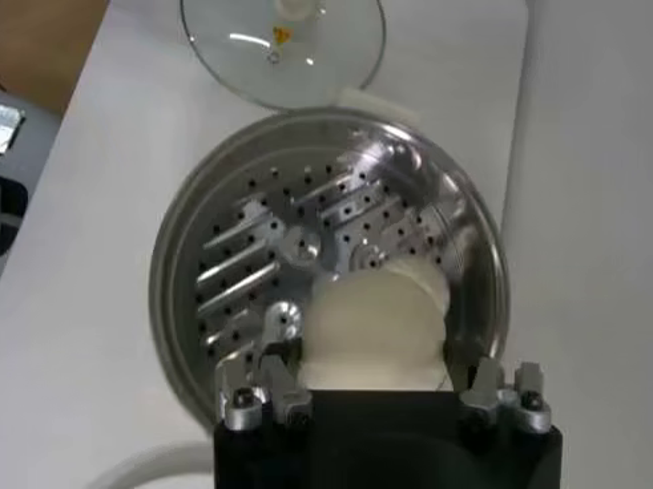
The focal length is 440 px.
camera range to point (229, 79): 59.8 cm
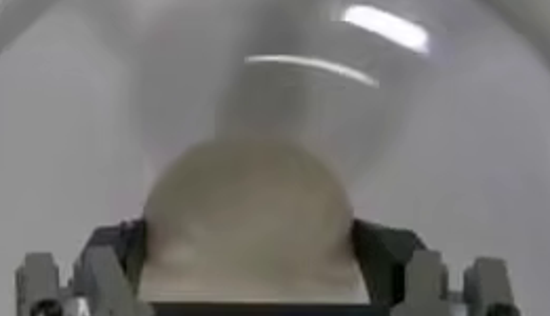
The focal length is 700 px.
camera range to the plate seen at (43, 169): 29.9 cm
